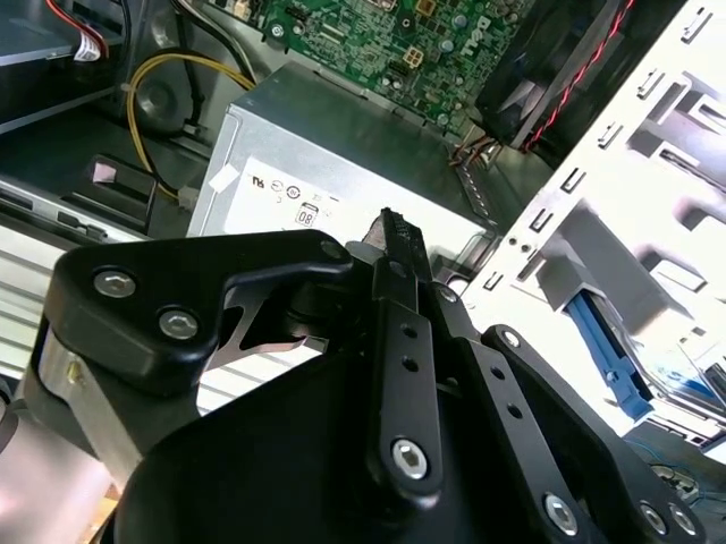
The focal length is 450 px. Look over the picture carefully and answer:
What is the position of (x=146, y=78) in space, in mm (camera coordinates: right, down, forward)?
(-160, -142, 332)

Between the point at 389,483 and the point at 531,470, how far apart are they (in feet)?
0.082

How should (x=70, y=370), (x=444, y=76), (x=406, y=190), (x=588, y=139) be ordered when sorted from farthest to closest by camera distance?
(x=444, y=76), (x=406, y=190), (x=588, y=139), (x=70, y=370)

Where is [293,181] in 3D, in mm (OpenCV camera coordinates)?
(-32, -41, 212)

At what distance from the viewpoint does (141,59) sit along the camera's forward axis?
321 millimetres

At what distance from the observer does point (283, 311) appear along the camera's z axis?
0.357 ft

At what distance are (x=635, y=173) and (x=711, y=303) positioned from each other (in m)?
0.175

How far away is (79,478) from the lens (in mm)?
390

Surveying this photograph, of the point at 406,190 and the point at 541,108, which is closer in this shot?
the point at 541,108

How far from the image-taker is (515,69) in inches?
9.36

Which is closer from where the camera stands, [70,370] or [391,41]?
[70,370]

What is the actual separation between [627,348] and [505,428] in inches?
11.69

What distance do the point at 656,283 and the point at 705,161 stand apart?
14.3 centimetres

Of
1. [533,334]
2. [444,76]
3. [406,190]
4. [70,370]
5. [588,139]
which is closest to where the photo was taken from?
[70,370]

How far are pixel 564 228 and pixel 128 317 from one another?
0.384 metres

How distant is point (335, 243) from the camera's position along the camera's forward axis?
0.378 ft

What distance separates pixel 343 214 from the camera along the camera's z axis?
220mm

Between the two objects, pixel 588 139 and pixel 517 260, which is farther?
pixel 517 260

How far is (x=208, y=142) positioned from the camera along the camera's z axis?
0.355m

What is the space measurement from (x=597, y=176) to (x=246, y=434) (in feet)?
0.598

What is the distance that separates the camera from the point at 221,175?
21.2 cm

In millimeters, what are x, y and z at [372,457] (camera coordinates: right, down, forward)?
(1, 25, 60)

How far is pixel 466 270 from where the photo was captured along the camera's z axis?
0.750 ft
